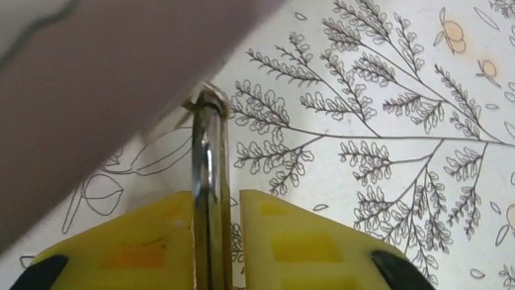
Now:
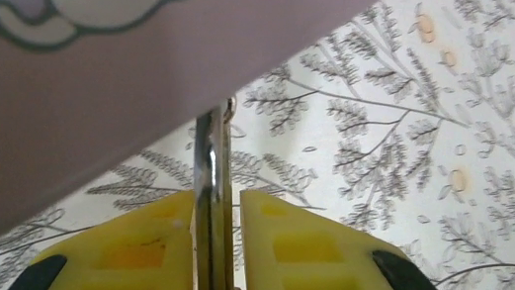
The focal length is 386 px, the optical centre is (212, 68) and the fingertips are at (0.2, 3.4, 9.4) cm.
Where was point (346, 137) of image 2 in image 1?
[366, 185]
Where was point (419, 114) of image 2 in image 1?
[457, 142]
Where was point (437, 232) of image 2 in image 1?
[498, 287]
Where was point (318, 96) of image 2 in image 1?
[326, 141]
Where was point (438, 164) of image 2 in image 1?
[489, 201]
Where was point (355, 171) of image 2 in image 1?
[381, 226]
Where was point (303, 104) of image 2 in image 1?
[308, 153]
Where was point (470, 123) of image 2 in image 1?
out of view
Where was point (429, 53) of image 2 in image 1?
[462, 66]
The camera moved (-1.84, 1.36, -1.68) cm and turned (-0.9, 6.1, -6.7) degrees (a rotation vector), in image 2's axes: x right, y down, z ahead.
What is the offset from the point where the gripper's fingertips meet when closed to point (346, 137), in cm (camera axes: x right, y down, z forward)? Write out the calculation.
In image 1: (366, 185)
Lens distortion: small
Corrected for the turn = (366, 185) rotated by (0.9, -6.1, 6.7) degrees = (306, 189)
Shift in y = 189 − 137 = 52 px
Pixels from centre = 189 − 68 = 121 px
Depth = (focal length × move down − pixels from centre × move ahead) ÷ shift = (386 × 1.36 − 121 × (-1.68)) ÷ 52 = (524.96 − (-203.28)) ÷ 52 = 728.24 ÷ 52 = 14.0 cm
Right of the camera = (x − centre x) × depth ÷ focal length = (346 − 212) × 14.0 ÷ 386 = 4.9 cm
Down from the camera = (y − centre y) × depth ÷ focal length = (137 − 68) × 14.0 ÷ 386 = 2.5 cm
From the fingertips = (right, down, depth) − fingertips = (4.9, 2.5, 14.0) − (0.2, 3.4, 9.4) = (4.7, -0.9, 4.6) cm
Would closing now pinch that exact spot? no
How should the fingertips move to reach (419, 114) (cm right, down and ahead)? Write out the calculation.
In image 1: (457, 142)
Lens distortion: small
Corrected for the turn = (457, 142) rotated by (0.9, -6.1, 6.7) degrees = (393, 156)
Shift in y = 156 − 114 = 42 px
Pixels from centre = 156 − 68 = 88 px
Depth = (focal length × move down − pixels from centre × move ahead) ÷ shift = (386 × 1.36 − 88 × (-1.68)) ÷ 42 = (524.96 − (-147.84)) ÷ 42 = 672.8 ÷ 42 = 16.0 cm
Right of the camera = (x − centre x) × depth ÷ focal length = (419 − 212) × 16.0 ÷ 386 = 8.6 cm
Down from the camera = (y − centre y) × depth ÷ focal length = (114 − 68) × 16.0 ÷ 386 = 1.9 cm
From the fingertips = (right, down, depth) − fingertips = (8.6, 1.9, 16.0) − (0.2, 3.4, 9.4) = (8.4, -1.5, 6.6) cm
Would closing now pinch that exact spot? no
